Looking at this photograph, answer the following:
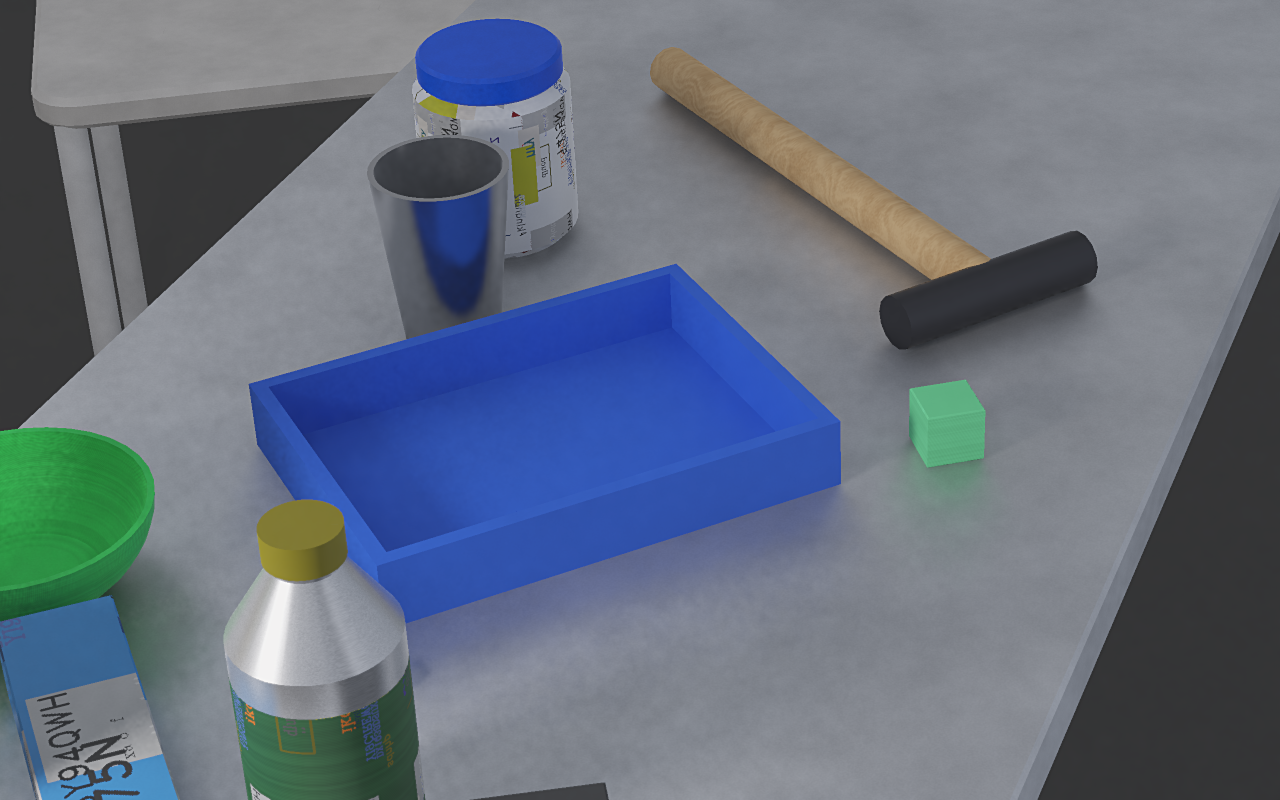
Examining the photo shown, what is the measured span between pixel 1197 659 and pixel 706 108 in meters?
1.060

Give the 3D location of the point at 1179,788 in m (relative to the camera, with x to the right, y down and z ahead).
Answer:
(0.440, 0.317, 2.214)

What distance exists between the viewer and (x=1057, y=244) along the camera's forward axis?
4.297 feet

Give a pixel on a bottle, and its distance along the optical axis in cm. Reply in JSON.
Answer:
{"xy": [320, 669], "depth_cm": 92.5}

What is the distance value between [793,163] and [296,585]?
1.820 feet

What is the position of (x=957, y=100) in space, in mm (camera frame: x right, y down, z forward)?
(176, -166, 1503)

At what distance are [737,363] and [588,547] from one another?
0.143 m

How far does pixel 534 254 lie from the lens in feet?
4.518

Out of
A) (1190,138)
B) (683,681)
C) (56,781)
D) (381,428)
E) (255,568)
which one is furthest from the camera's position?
(1190,138)

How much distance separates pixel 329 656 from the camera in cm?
92.6

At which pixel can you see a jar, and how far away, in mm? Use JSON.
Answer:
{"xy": [510, 112], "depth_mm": 1327}

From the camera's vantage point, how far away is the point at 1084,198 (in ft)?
4.600

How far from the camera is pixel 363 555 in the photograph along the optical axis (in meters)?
1.115

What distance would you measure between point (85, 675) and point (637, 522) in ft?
0.803

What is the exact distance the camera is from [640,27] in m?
1.600

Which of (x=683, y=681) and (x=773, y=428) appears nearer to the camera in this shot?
(x=683, y=681)

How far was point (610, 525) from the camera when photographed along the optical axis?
114.5 centimetres

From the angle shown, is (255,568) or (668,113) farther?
(668,113)

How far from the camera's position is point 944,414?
118.8cm
